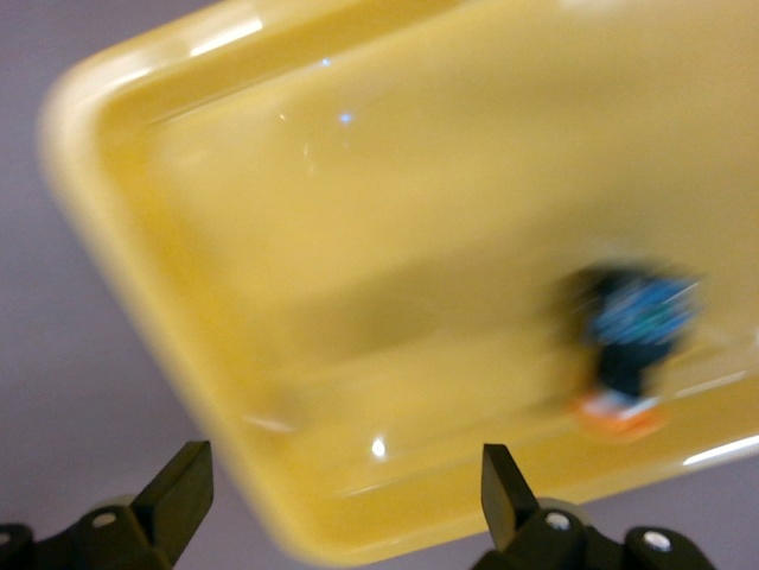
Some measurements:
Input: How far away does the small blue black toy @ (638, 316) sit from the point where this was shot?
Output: 199 millimeters.
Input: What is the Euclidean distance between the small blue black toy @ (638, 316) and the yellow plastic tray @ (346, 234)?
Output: 134 millimeters.
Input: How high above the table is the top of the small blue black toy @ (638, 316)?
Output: 32 millimeters.
